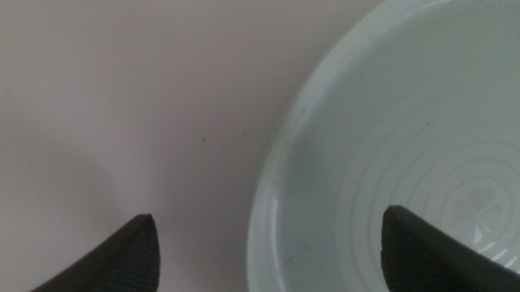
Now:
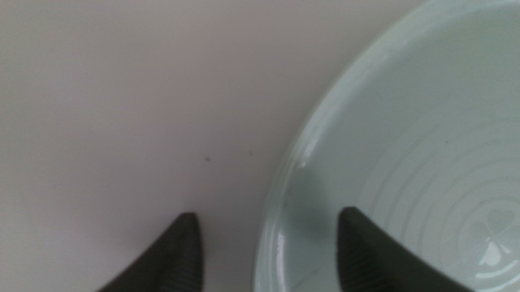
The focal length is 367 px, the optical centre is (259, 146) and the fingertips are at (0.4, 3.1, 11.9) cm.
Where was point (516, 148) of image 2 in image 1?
[492, 131]
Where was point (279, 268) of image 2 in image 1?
[272, 241]
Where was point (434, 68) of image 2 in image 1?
[412, 55]
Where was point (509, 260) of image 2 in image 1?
[490, 239]
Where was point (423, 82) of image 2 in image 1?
[403, 68]
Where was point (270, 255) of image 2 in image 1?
[263, 226]
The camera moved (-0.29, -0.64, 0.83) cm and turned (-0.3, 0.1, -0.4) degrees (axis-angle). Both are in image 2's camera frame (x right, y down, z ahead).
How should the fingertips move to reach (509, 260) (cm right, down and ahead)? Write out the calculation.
Match in image 1: (490, 239)
Lens distortion: small
Without the rotation = (490, 239) rotated by (0.3, -0.1, 0.4) degrees = (488, 238)
Disparity in y = 238 − 260 = -22 px
Pixels from centre = 238 − 146 = 92 px
Depth = (focal length × move down − pixels from centre × move ahead) ÷ disparity = (367 × (-0.64) − 92 × 0.83) ÷ (-22) = (-234.88 − 76.36) ÷ (-22) = -311.24 ÷ (-22) = 14.1 cm
Right of the camera = (x − centre x) × depth ÷ focal length = (509 − 259) × 14.1 ÷ 367 = 9.6 cm
Down from the camera = (y − centre y) × depth ÷ focal length = (260 − 146) × 14.1 ÷ 367 = 4.4 cm
From the fingertips = (right, down, depth) − fingertips = (9.6, 4.4, 14.1) − (0.4, 3.1, 11.9) = (9.2, 1.3, 2.2) cm
Between the fingers? no
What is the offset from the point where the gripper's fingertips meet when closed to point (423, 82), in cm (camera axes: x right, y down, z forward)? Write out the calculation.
Match in image 1: (403, 68)
Lens distortion: small
Without the rotation = (403, 68) rotated by (0.3, -0.1, 0.4) degrees = (403, 67)
Disparity in x = 403 − 423 = -20 px
Pixels from centre = 403 − 259 = 144 px
Depth = (focal length × move right − pixels from centre × move ahead) ÷ disparity = (367 × (-0.29) − 144 × 0.83) ÷ (-20) = (-106.43 − 119.52) ÷ (-20) = -225.95 ÷ (-20) = 11.3 cm
Right of the camera = (x − centre x) × depth ÷ focal length = (423 − 259) × 11.3 ÷ 367 = 5.0 cm
Down from the camera = (y − centre y) × depth ÷ focal length = (82 − 146) × 11.3 ÷ 367 = -2.0 cm
From the fingertips = (right, down, depth) − fingertips = (5.0, -2.0, 11.3) − (0.4, 3.1, 11.9) = (4.6, -5.1, -0.6) cm
Between the fingers? no
